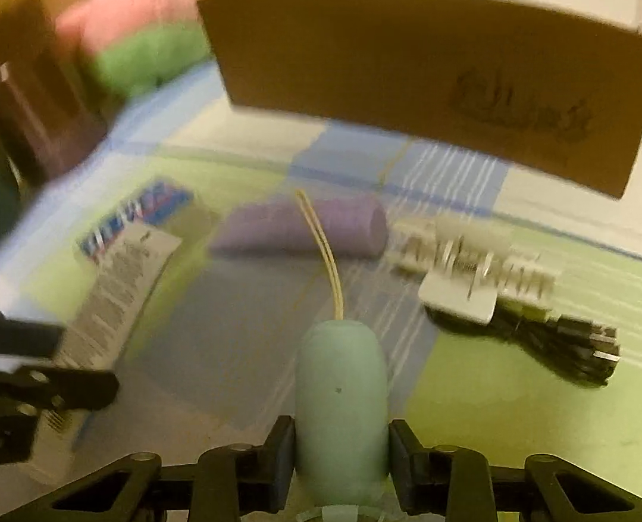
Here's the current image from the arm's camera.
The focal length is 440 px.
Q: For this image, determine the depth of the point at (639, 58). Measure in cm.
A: about 17.5 centimetres
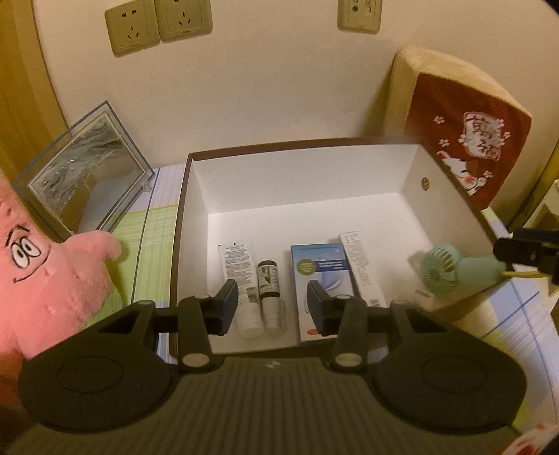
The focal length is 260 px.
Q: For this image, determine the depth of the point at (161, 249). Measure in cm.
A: about 36.1 centimetres
